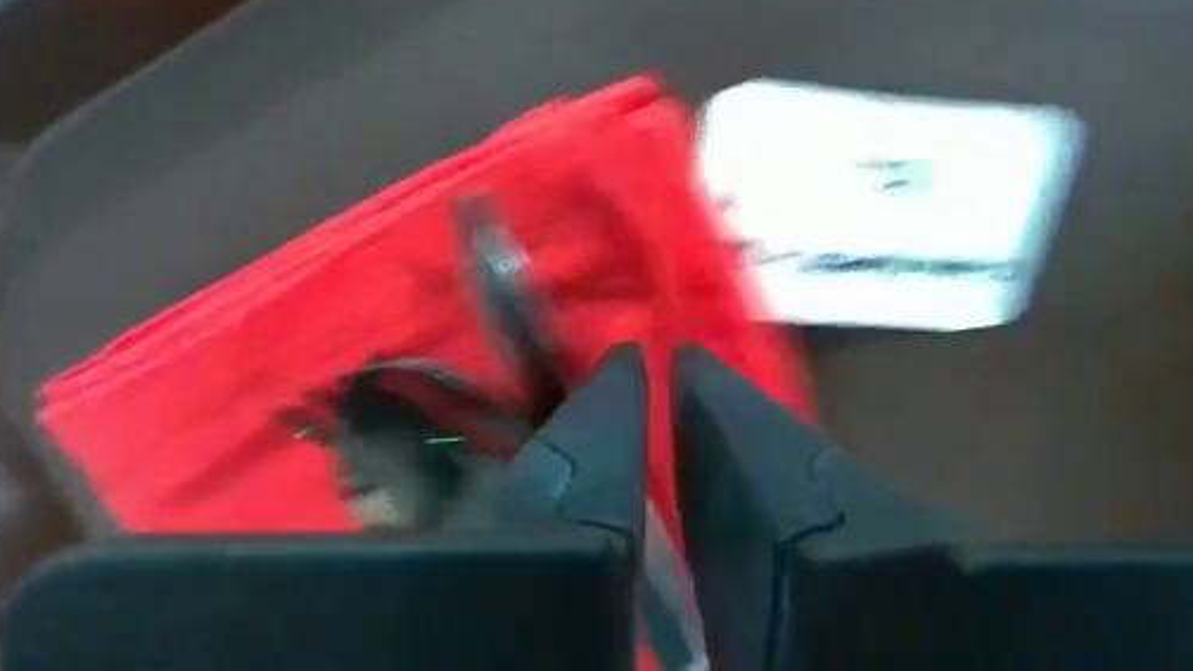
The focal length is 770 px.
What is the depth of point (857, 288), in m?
0.125
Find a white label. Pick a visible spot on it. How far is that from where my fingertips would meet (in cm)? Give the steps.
Where the fingertips would meet: at (667, 383), depth ≈ 11.0 cm
White label: at (890, 205), depth ≈ 12.1 cm
Ahead = object depth - fingertip depth = 12.1 - 11.0 = 1.1 cm
Right of the fingertips ≈ 3.6 cm
Down from the fingertips ≈ -2.6 cm
Total distance = √(ahead² + right² + down²) = √(1.1² + 3.6² + (-2.6)²) = 4.6 cm
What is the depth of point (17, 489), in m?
0.160
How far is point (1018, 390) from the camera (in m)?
0.127
